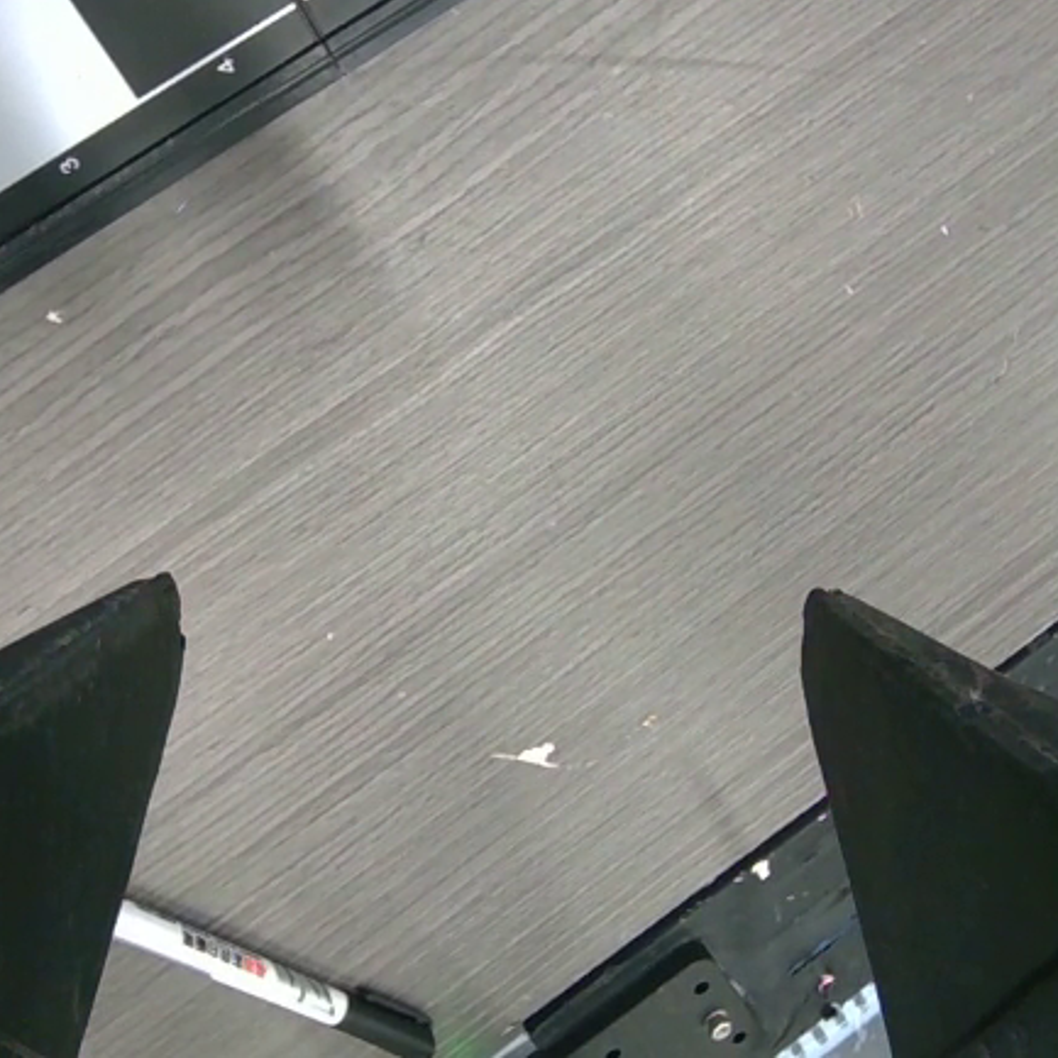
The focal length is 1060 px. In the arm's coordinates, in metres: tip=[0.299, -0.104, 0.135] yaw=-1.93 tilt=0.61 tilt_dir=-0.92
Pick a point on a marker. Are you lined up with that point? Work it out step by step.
Marker: at (265, 983)
Going straight down, the gripper lands at: (319, 384)
Offset right in the image ~ -0.028 m
Offset up in the image ~ -0.179 m
Image right, in the arm's axes = (cos(yaw), sin(yaw)) = (cos(-1.93), sin(-1.93)) = (-0.352, -0.936)
Image up, in the arm's axes = (-sin(yaw), cos(yaw)) = (0.936, -0.352)
Move = offset right * image right + offset up * image up = -0.028 * (-0.352, -0.936) + (-0.179) * (0.936, -0.352) = (-0.158, 0.089) m
Target = tip + move = (0.299, -0.104) + (-0.158, 0.089) = (0.141, -0.015) m
Length of the move = sqrt((-0.158)**2 + 0.089**2) = 0.181 m
Lined up (within 0.02 m)? 0.181 >= 0.02, so no
